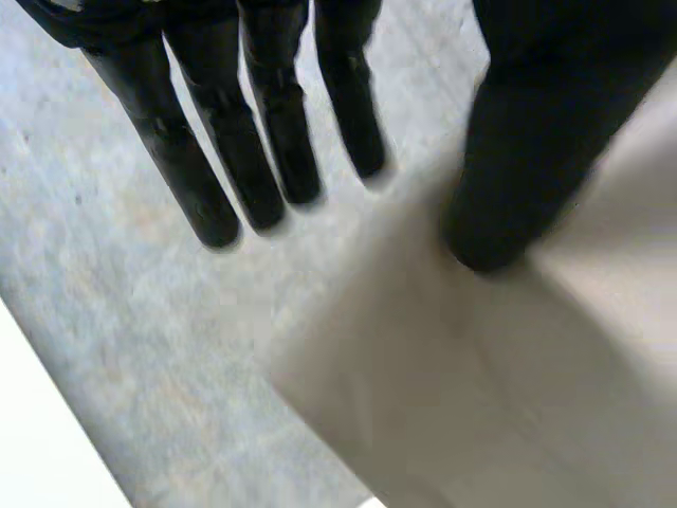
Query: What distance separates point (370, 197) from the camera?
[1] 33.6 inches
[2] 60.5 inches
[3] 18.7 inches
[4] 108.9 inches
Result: [3]
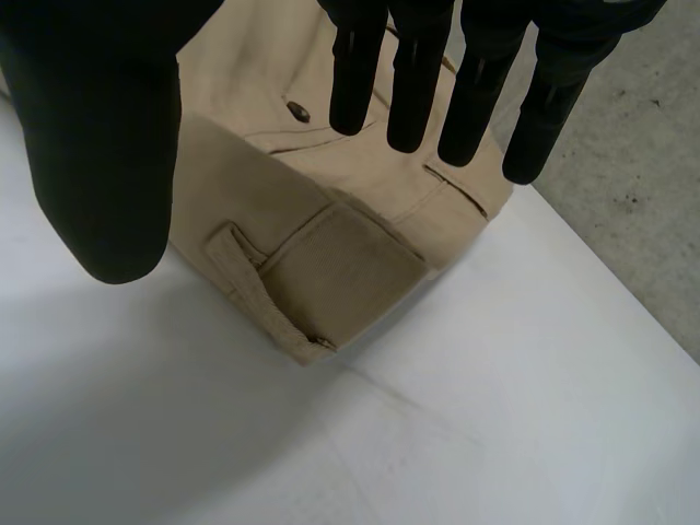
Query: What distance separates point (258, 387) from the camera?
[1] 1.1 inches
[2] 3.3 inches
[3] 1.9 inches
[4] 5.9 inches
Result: [4]
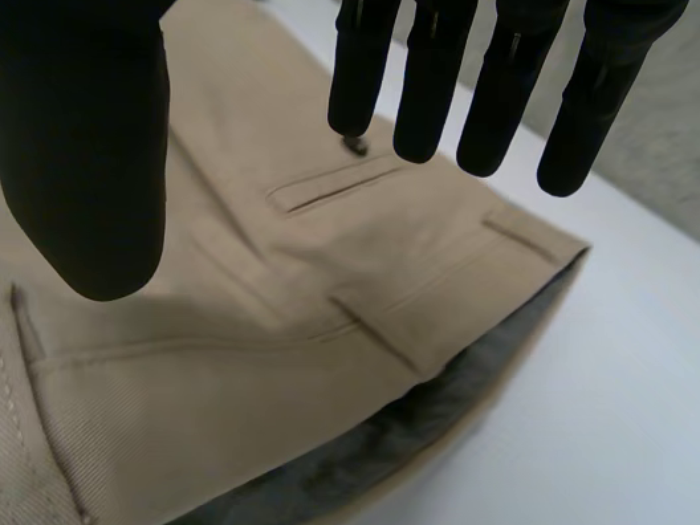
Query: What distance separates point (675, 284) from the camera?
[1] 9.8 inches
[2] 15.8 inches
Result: [2]
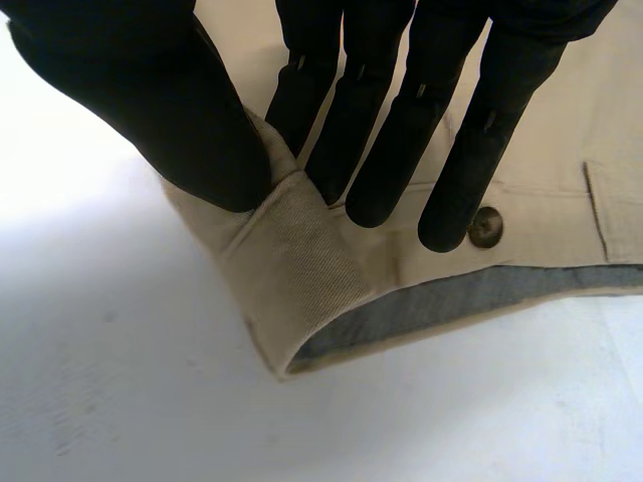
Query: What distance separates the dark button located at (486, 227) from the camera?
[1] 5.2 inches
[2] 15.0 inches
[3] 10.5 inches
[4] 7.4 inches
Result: [4]
